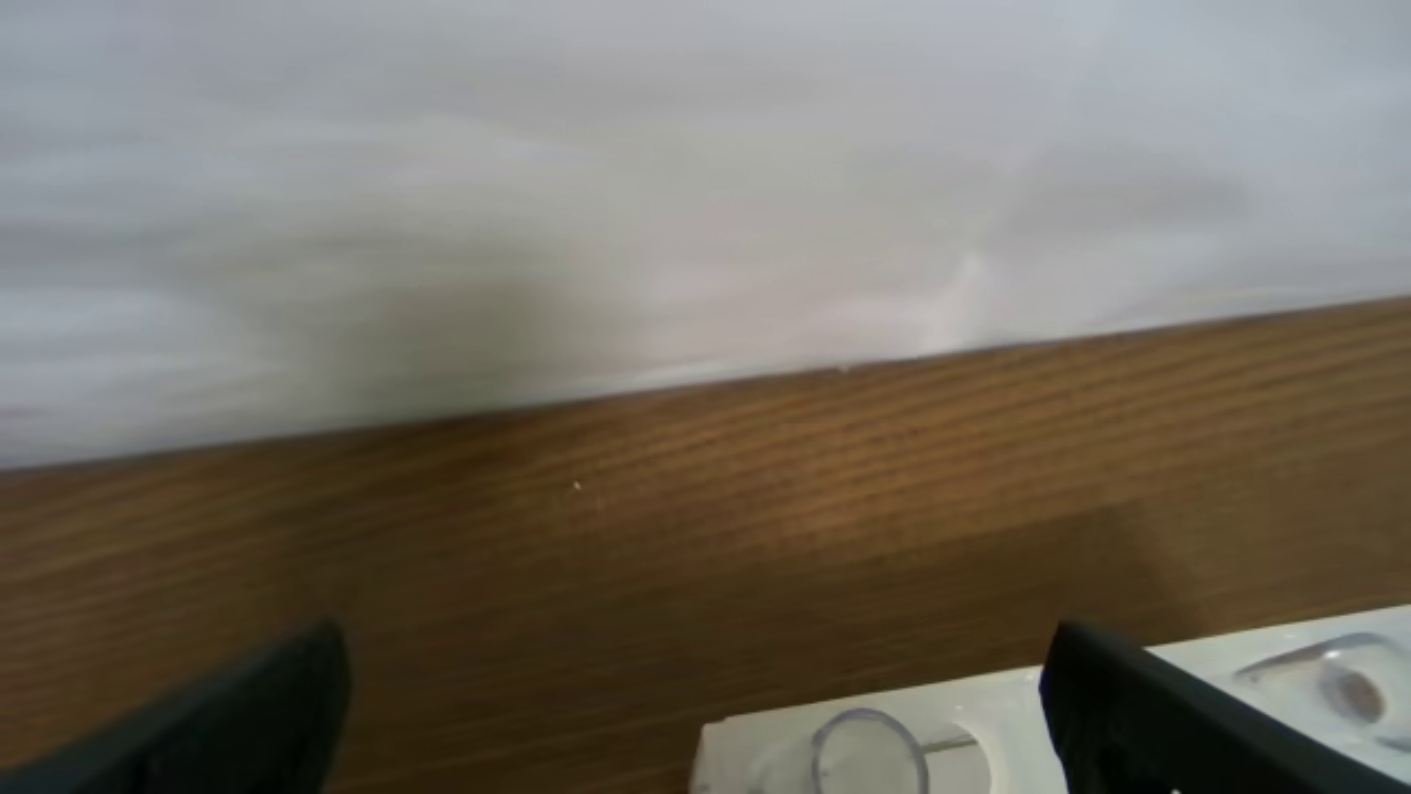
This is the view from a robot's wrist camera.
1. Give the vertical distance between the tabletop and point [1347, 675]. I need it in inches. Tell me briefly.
Its height is 3.5 inches.
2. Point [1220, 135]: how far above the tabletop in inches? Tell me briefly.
Its height is 4.0 inches.
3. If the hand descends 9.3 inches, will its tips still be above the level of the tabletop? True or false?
false
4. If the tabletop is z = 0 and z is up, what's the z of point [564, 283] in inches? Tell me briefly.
It's 2.5 inches up.
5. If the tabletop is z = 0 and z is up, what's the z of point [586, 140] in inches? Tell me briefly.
It's 4.6 inches up.
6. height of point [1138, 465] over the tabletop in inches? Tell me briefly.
It's 0.0 inches up.
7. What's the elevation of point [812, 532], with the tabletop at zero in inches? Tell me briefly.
Its height is 0.0 inches.
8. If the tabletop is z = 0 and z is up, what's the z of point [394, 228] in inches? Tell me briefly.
Its height is 3.7 inches.
